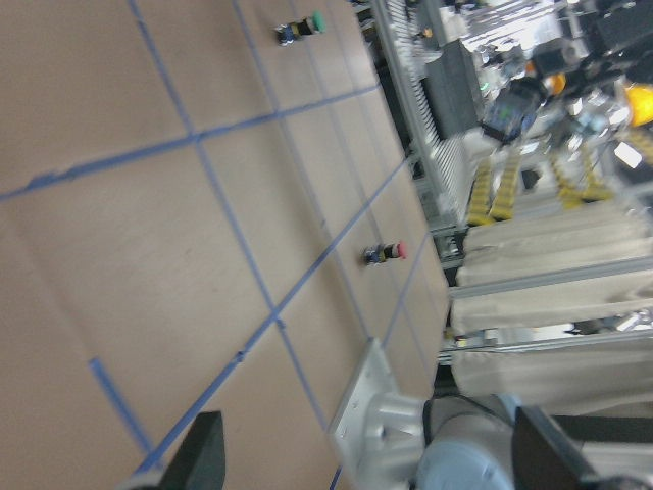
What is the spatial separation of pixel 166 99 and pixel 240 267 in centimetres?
20.6

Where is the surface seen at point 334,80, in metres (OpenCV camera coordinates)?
(0.011, -0.359, 1.019)

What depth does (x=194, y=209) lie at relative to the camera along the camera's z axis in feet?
1.696

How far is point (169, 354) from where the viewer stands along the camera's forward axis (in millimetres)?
442

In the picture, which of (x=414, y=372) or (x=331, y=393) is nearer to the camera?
(x=331, y=393)

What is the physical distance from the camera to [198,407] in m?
0.460

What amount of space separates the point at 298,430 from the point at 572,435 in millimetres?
337

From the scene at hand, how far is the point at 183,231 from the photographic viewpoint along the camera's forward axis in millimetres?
495

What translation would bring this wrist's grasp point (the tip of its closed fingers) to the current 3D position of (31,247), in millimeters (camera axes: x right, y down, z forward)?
(-230, -57, 184)

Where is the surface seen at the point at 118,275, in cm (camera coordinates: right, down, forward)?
(-18.2, 2.4, 40.9)

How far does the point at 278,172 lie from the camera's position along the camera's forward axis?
0.706 m

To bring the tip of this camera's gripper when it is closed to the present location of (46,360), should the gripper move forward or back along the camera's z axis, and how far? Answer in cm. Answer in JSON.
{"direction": "forward", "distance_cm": 17.7}

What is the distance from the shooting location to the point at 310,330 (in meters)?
0.696

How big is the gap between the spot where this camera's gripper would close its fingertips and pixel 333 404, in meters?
0.579

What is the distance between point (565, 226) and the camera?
1.860 metres

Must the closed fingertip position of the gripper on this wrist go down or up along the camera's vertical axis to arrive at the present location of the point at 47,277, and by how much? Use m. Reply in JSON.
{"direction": "up", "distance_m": 0.035}

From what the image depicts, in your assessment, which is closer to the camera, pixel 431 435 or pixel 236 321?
pixel 236 321

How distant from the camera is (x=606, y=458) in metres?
0.529

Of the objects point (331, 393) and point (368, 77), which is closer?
point (331, 393)

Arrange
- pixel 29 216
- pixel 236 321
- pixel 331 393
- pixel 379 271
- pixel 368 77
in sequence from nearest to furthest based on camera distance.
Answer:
pixel 29 216 → pixel 236 321 → pixel 331 393 → pixel 379 271 → pixel 368 77

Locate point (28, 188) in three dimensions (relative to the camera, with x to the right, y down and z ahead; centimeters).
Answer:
(-22.4, -4.4, 35.1)

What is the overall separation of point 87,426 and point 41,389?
0.155 feet

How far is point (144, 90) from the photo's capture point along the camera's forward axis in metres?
0.487

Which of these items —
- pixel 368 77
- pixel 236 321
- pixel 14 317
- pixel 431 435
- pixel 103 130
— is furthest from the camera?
pixel 368 77

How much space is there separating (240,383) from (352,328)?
1.103 ft

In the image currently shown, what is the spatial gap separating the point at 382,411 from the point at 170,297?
1.506 ft

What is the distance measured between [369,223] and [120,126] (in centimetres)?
65.4
